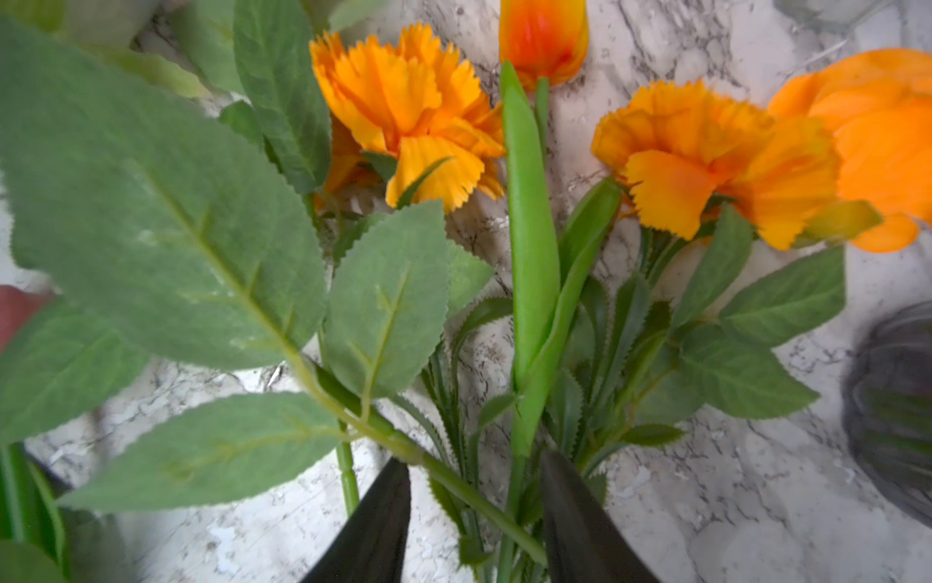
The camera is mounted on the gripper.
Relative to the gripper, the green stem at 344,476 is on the left.
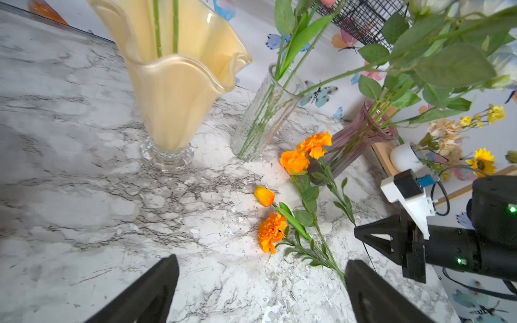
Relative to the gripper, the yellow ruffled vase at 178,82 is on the left.
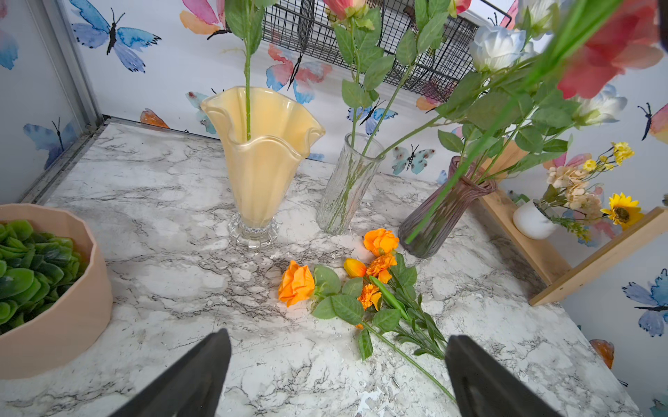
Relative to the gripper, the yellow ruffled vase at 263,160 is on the left.
